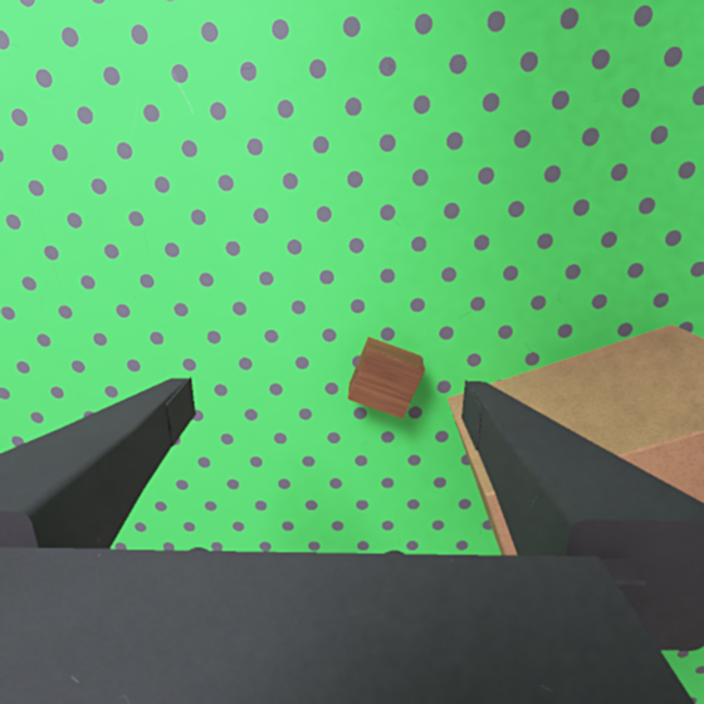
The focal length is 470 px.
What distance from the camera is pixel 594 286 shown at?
243 millimetres

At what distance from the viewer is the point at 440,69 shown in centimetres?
21.2

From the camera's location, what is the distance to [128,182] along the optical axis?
23.1 cm

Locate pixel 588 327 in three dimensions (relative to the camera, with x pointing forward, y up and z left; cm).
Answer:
(25.1, 1.3, -12.6)

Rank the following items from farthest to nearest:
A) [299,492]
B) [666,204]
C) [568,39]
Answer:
1. [299,492]
2. [666,204]
3. [568,39]

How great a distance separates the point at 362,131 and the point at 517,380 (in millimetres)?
150

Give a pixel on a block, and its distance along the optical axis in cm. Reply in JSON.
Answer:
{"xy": [385, 377], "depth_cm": 24.0}

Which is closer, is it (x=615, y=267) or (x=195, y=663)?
(x=195, y=663)

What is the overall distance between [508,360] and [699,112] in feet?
0.467

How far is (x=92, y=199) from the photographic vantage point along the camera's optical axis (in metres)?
0.234

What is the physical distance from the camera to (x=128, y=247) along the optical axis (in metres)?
0.242

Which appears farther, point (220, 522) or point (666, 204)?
point (220, 522)

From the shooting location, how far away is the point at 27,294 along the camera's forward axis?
0.251 m

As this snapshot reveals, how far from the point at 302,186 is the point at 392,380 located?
0.348ft

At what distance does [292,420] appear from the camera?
27.3cm

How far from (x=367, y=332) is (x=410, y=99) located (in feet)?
0.373

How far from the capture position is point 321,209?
0.766ft

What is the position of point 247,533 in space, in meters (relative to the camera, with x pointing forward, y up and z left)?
(0.301, -0.116, 0.067)
